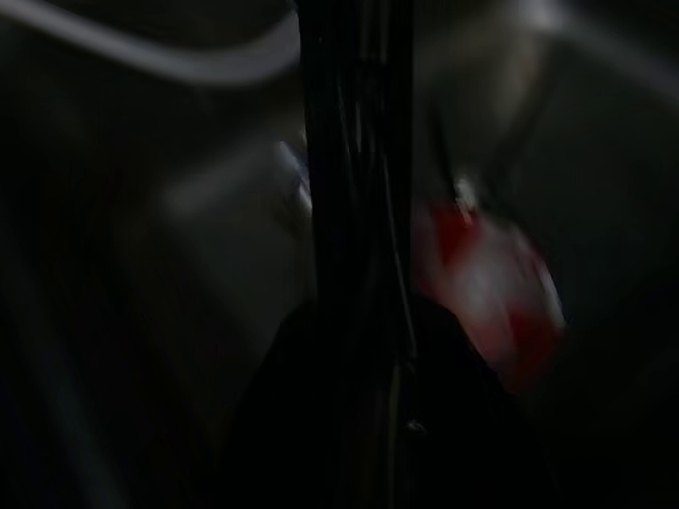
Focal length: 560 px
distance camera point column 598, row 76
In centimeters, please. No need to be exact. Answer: around 44 cm
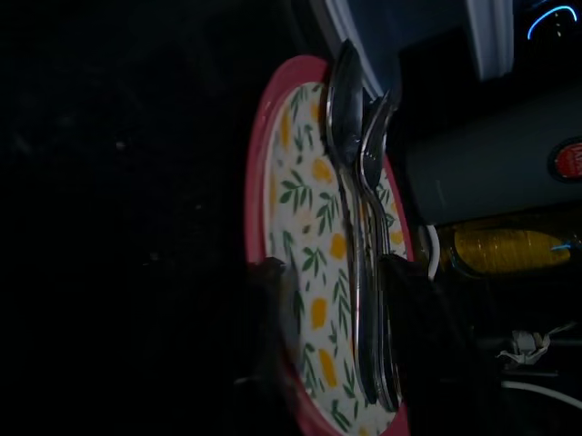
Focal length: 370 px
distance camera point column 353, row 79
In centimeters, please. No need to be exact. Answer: around 20 cm
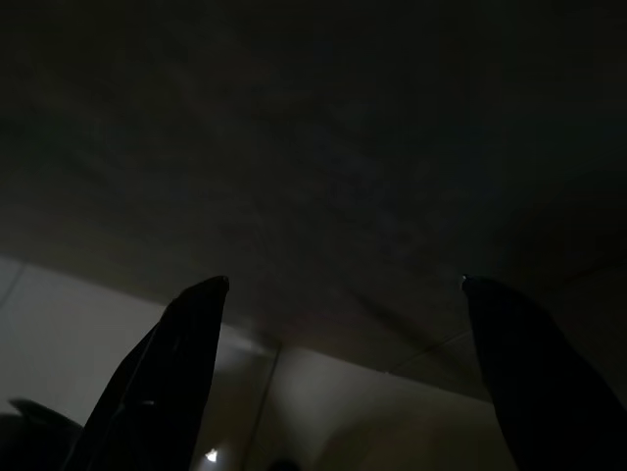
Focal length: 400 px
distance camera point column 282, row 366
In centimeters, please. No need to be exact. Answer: around 68 cm
